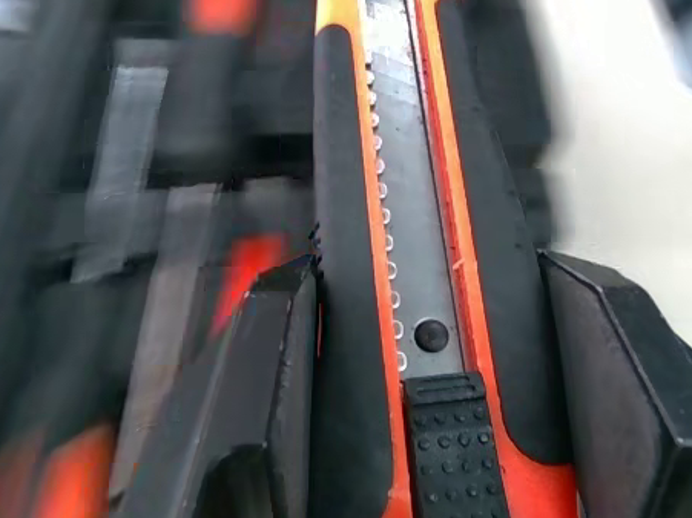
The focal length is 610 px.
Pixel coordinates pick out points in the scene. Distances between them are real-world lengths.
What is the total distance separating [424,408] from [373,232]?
0.089 feet

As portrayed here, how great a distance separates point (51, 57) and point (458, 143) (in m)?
0.152

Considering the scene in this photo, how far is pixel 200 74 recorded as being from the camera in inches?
7.27

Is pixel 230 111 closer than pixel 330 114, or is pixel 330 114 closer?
pixel 330 114

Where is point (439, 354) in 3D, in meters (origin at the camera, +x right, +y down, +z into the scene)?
(0.013, 0.014, 0.086)

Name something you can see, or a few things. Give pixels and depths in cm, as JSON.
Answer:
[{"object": "orange-black utility knife", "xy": [418, 227], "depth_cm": 9.6}]

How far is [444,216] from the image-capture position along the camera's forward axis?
0.312 ft

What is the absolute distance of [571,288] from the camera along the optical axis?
7.8 centimetres

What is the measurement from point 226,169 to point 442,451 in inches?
4.66

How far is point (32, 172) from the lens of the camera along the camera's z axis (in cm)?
17.2

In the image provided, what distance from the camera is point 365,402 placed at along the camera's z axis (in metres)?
0.079

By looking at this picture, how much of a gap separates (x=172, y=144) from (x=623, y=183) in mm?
135

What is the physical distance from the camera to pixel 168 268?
0.160 m

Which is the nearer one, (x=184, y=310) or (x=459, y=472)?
(x=459, y=472)

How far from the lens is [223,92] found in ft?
0.588

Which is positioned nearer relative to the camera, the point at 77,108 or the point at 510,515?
the point at 510,515

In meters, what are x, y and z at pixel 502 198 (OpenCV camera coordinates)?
(0.024, -0.009, 0.092)

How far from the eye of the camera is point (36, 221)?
0.167 m
